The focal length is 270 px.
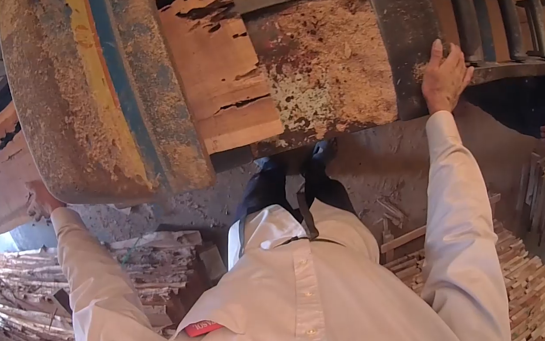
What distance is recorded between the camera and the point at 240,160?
0.521 m

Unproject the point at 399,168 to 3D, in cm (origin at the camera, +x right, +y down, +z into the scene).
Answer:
(77.7, -1.8, 150.3)

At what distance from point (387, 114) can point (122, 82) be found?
0.471 meters

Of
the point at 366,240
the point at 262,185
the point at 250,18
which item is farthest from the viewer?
the point at 262,185

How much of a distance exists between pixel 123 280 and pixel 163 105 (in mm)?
288

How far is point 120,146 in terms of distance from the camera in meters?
0.257

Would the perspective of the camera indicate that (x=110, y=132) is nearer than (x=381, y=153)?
Yes

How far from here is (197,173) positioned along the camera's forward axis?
357 mm

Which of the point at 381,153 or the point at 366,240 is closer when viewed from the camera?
the point at 366,240

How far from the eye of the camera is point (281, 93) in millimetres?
483

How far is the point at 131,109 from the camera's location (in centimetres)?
29.6

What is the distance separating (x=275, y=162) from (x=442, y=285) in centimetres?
106.8

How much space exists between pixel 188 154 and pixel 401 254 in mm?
1763

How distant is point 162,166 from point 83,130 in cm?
15.4

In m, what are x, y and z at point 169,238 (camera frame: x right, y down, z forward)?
(-0.597, 0.398, 1.438)

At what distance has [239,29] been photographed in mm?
398

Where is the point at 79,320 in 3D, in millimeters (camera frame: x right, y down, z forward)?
(-268, 214, 260)

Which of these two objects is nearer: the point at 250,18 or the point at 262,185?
the point at 250,18

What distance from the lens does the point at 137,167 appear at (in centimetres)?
28.5

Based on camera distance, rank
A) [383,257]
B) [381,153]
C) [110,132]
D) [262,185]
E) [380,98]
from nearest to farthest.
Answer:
1. [110,132]
2. [380,98]
3. [262,185]
4. [381,153]
5. [383,257]

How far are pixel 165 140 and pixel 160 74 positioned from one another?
3.51 inches

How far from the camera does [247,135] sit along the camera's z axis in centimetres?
45.7

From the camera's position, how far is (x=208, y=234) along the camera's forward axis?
1844mm
